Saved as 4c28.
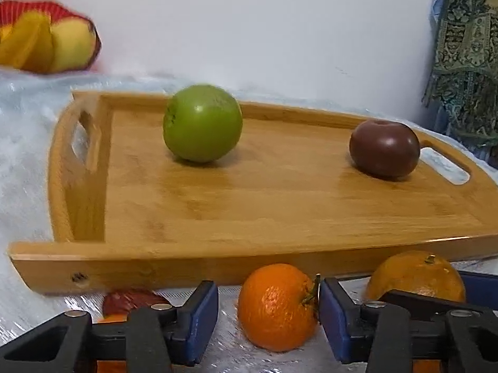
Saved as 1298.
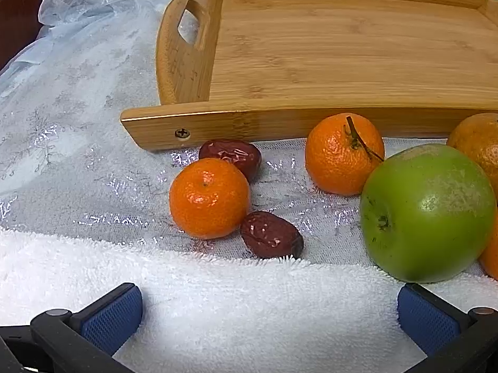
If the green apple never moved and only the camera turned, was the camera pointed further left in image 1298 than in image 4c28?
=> Yes
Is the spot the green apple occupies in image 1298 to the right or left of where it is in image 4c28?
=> Right
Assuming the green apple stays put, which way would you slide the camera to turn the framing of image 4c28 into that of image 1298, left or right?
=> Left
